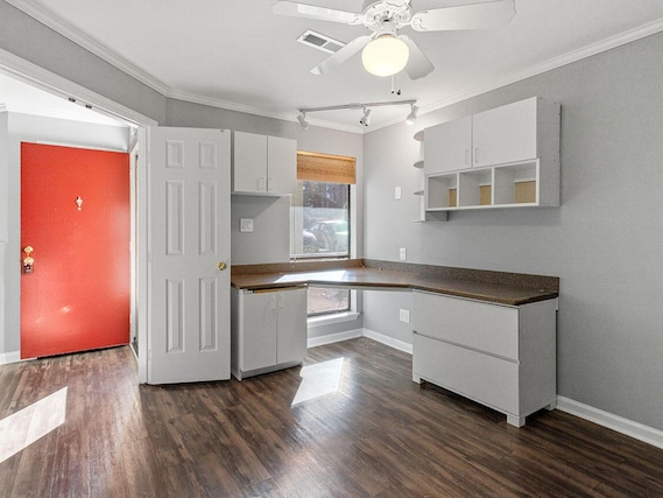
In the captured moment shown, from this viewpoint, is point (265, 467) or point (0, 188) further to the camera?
point (0, 188)

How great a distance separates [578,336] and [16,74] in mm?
3802

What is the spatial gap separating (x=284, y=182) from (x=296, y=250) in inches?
34.0

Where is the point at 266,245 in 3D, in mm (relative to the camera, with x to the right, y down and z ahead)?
(-678, -37, 3899)

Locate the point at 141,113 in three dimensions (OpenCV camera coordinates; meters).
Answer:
(-1.52, -1.08, 2.98)

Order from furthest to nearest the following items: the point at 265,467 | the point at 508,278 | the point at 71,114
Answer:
the point at 71,114, the point at 508,278, the point at 265,467

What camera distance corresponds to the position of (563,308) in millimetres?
2778

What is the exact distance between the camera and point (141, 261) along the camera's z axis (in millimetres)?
3113

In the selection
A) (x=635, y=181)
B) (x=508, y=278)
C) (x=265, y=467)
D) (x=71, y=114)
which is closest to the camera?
(x=265, y=467)

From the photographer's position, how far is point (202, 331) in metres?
3.14

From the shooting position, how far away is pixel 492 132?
2830 millimetres

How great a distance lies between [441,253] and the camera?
3.68m

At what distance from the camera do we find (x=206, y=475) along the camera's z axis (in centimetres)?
197

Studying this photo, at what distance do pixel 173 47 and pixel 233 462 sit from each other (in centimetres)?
263

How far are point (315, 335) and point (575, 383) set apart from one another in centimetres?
240

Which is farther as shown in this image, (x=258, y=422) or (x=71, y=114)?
(x=71, y=114)

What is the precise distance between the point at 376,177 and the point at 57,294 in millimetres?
3576

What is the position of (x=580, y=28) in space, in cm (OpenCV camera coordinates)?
(150, -133, 234)

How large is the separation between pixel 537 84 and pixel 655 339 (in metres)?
1.90

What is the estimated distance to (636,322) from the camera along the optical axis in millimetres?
2430

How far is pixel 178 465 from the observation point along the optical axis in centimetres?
204

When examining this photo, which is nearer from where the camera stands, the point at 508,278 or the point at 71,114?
the point at 508,278

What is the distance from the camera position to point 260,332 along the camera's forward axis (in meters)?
3.25
